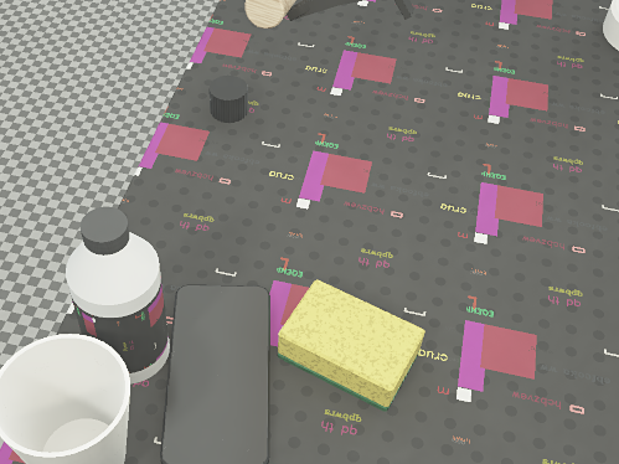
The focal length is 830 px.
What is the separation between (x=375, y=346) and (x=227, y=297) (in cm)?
12.9

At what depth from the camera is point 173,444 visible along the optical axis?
58.0 centimetres

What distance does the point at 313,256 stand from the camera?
708 millimetres

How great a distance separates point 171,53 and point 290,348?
158.9cm

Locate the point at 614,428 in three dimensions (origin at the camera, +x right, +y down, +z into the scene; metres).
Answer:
(0.224, 0.144, 0.620)

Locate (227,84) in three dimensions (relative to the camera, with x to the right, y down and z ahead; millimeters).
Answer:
(-79, -141, 802)

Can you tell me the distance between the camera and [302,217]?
28.95 inches

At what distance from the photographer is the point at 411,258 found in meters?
0.713

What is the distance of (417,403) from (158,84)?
1.527m

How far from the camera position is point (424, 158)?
2.601 feet

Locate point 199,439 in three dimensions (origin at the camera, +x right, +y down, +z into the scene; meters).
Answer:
(-0.078, 0.147, 0.584)

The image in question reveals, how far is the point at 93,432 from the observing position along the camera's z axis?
587 mm

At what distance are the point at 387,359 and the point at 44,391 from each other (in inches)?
9.55

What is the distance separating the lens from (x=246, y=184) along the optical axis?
0.758m

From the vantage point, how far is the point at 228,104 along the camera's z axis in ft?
2.596

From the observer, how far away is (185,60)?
206.8 cm
